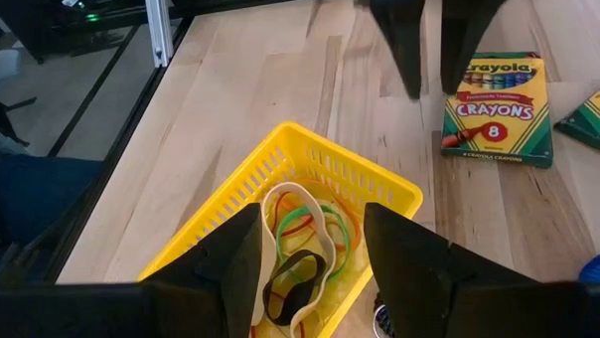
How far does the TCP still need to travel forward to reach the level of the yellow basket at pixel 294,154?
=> 138 mm
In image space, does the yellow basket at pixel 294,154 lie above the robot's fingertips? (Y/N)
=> Y
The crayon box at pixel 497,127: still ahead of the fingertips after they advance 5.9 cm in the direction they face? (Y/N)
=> Y
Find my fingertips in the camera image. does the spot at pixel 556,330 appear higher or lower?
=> lower
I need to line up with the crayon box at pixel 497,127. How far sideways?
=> 147 mm right
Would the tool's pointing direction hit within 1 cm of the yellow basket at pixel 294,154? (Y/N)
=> N
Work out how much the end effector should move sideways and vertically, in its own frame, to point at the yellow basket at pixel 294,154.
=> 6 mm left; 28 mm down
